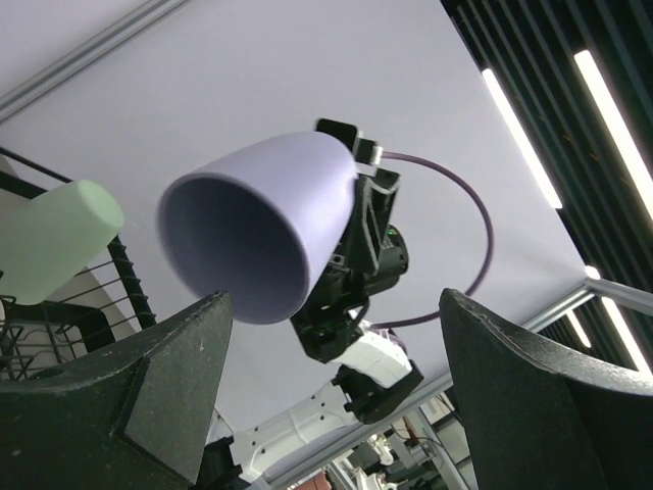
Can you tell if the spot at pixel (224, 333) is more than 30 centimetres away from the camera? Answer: No
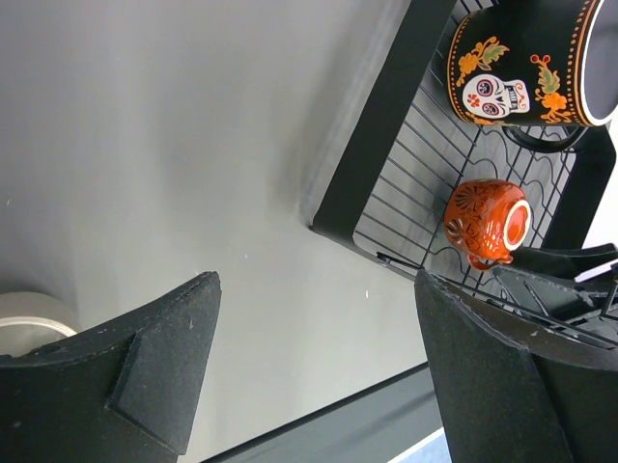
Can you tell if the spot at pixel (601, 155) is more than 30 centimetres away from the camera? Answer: Yes
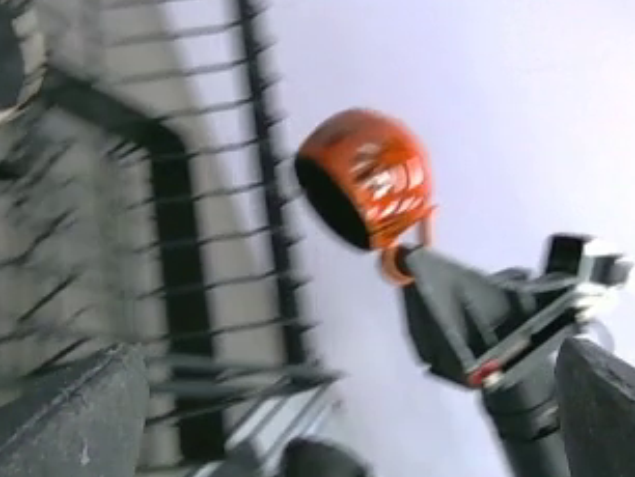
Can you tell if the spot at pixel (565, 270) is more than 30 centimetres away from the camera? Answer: Yes
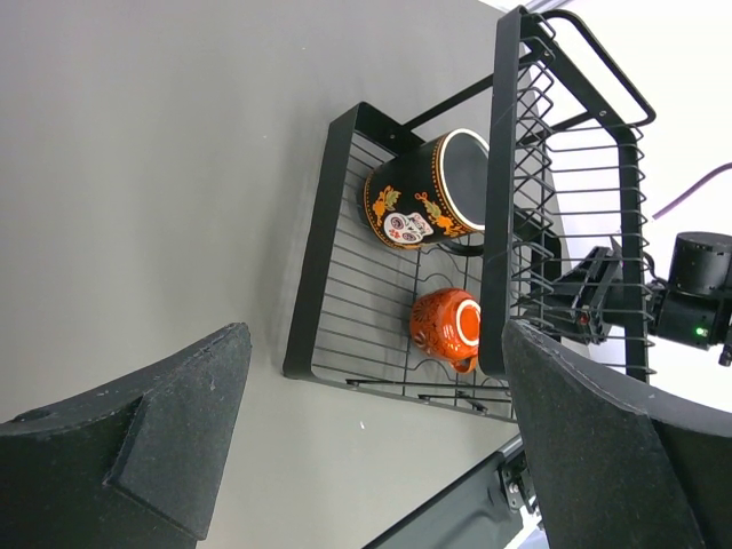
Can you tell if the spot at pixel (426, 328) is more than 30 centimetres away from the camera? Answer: Yes
